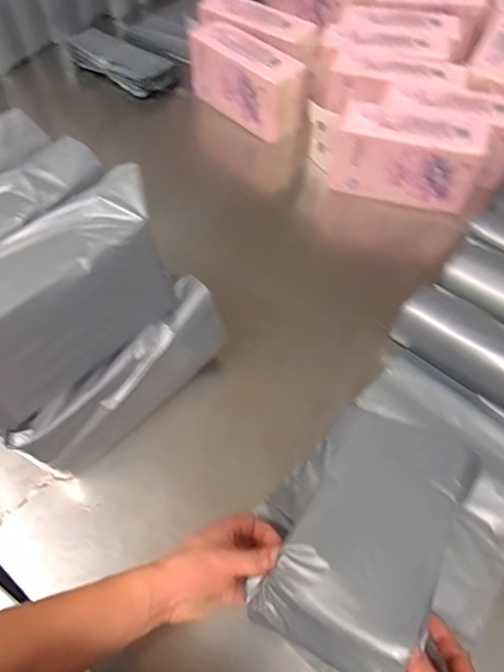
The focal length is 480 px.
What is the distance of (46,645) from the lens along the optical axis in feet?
1.241

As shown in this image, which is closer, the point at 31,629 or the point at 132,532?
the point at 31,629

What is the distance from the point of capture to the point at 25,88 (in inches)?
44.74

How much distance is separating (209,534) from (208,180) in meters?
0.833

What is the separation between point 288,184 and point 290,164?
5.0cm

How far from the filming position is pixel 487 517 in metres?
0.570

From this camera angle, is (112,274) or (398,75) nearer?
(112,274)

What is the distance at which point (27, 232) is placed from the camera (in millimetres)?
471

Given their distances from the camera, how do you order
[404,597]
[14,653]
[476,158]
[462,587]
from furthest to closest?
[476,158] > [462,587] > [404,597] > [14,653]

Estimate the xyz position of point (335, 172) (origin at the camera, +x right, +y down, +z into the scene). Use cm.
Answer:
(15.5, -30.3, 88.7)

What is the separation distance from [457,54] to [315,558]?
3.249 ft

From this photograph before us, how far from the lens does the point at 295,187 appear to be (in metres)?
1.038

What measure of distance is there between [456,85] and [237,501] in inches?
32.20

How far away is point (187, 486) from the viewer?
64.4 centimetres

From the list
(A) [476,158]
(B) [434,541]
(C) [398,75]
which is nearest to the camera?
(B) [434,541]

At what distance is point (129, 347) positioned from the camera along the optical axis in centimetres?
54.3

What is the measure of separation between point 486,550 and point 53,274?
0.557 metres

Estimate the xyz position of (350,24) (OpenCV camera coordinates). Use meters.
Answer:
(0.206, -0.650, 0.998)

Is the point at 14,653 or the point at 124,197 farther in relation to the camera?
the point at 124,197

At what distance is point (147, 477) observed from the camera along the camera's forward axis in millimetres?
613

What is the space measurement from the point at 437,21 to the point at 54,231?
1.006m

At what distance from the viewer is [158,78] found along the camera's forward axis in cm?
104.7

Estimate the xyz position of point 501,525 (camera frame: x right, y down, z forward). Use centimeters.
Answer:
(29.3, 22.3, 56.2)
